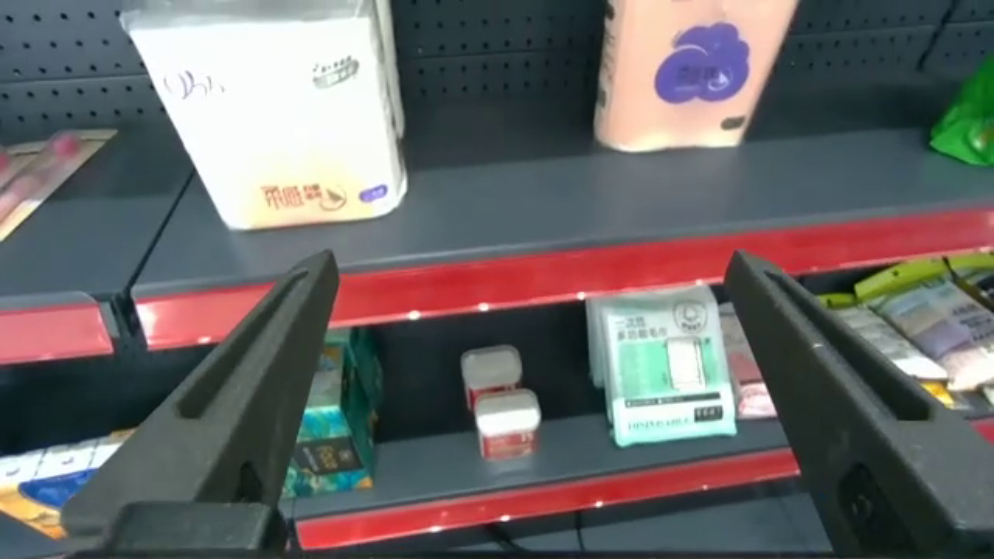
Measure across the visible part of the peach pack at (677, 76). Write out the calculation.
Actual span: about 15.5 cm
Edges: (600, 76), (769, 76)
Apparent span = 769 - 600 = 169 px
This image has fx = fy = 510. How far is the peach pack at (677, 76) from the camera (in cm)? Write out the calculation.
Depth = focal length * actual span / apparent span = 510 * 15.5 / 169 = 46.8 cm
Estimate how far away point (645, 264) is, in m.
0.405
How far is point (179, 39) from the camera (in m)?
0.330
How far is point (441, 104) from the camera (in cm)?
59.9
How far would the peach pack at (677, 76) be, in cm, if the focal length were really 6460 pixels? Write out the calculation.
Depth = focal length * actual span / apparent span = 6460 * 15.5 / 169 = 592.5 cm
